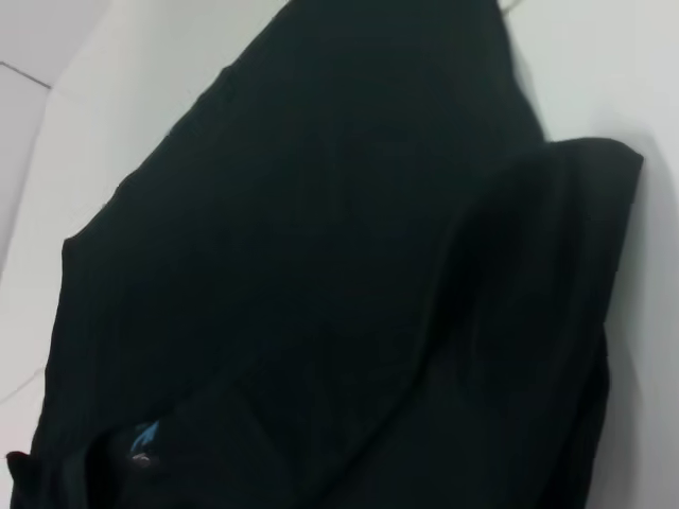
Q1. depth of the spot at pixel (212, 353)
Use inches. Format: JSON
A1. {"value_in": 15.7}

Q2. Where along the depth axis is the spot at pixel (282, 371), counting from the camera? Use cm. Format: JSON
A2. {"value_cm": 33.8}

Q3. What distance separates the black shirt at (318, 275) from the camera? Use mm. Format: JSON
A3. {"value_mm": 346}

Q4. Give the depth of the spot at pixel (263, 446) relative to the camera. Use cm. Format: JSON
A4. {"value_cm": 32.7}

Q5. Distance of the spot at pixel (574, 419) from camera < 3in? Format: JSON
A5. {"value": false}

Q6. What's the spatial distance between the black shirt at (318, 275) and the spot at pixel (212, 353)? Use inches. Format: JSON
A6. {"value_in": 3.9}

